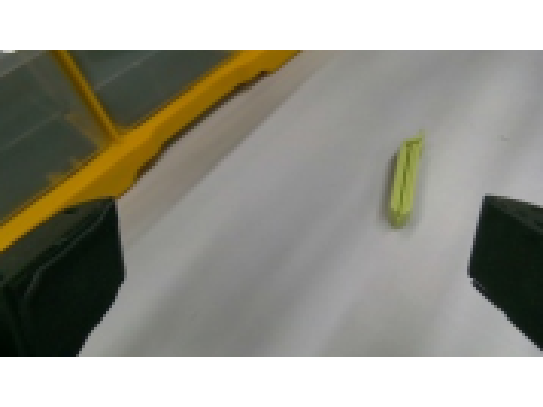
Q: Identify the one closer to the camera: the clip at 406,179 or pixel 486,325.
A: Pixel 486,325.
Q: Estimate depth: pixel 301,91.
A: 26.9 cm.
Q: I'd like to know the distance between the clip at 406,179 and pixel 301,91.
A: 11.7 cm.
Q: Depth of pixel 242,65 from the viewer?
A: 26.0 cm.
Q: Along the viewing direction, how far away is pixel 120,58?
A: 20.1 cm.
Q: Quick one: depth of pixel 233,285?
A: 17.7 cm.
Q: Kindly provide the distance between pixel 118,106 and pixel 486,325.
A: 22.4 cm.
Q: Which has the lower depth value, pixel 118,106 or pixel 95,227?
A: Pixel 95,227.
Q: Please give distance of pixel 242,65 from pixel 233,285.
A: 16.5 cm.
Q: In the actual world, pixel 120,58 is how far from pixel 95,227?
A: 16.2 cm.
